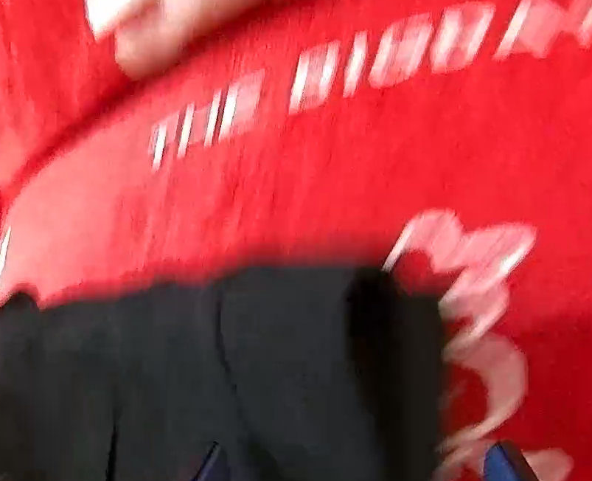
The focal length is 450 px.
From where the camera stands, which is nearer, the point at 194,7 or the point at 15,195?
the point at 194,7

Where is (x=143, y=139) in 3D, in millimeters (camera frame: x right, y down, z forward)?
(-123, -84, 344)

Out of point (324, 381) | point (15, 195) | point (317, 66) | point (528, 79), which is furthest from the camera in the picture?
point (15, 195)

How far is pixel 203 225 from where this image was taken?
279mm

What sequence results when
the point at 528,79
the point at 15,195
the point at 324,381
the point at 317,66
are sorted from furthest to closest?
the point at 15,195
the point at 317,66
the point at 528,79
the point at 324,381

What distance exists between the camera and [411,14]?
258 millimetres

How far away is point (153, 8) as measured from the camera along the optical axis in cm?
30.1

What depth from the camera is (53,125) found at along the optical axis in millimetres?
385

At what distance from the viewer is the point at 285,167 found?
10.27 inches

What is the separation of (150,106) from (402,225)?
247mm

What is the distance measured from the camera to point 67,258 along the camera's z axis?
1.170 feet

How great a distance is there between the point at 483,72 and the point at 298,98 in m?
0.11

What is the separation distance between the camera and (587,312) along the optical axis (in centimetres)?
15.6

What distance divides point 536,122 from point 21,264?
0.47 metres

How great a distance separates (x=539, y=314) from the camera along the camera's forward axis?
0.17 metres

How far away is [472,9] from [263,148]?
15.6 cm

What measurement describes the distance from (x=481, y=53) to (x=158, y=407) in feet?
0.79

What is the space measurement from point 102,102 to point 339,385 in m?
0.35

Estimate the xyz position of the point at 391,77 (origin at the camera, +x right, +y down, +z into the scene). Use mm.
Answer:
(52, -96, 247)

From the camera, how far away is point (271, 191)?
0.853 feet

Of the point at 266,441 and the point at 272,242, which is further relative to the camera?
the point at 272,242

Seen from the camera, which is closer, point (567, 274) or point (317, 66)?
point (567, 274)

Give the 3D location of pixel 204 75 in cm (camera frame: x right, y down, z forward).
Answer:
(-7.2, -12.9, 33.1)
